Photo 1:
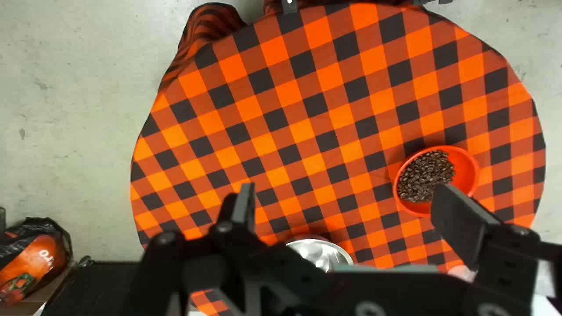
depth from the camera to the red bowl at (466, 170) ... 0.662 m
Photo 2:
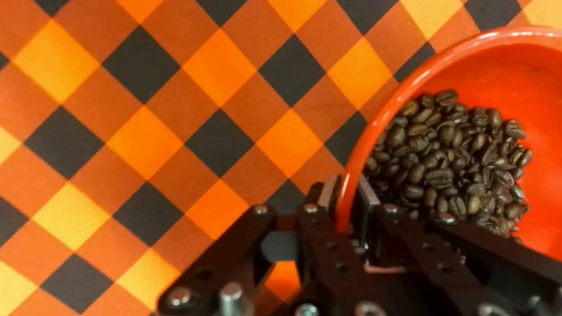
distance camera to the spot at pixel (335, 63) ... 0.260 m
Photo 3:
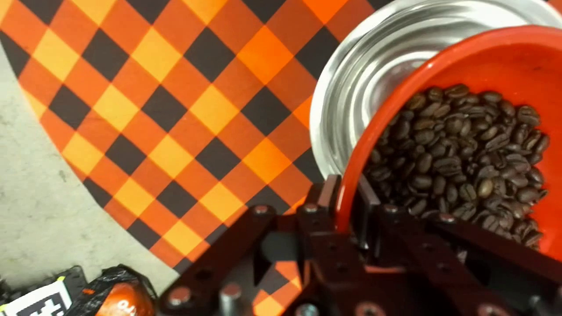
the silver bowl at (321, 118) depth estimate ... 0.265 m
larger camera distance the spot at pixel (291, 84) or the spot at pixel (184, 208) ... the spot at pixel (184, 208)
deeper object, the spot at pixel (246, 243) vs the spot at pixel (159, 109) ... the spot at pixel (159, 109)
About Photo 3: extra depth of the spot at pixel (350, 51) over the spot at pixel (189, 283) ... 0.154 m
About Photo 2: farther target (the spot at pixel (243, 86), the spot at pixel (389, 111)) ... the spot at pixel (243, 86)
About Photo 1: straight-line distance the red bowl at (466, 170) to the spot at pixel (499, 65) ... 0.210 m
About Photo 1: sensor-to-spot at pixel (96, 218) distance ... 1.677 m
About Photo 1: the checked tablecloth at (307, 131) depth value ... 0.652 m
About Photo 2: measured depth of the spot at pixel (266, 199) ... 0.276 m
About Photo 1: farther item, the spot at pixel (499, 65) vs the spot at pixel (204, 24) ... the spot at pixel (204, 24)
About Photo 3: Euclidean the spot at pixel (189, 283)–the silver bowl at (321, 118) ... 0.198 m
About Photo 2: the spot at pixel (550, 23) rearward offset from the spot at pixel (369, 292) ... 0.205 m
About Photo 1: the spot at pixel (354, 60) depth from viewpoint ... 0.588 m
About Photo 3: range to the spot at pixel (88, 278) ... 1.546 m
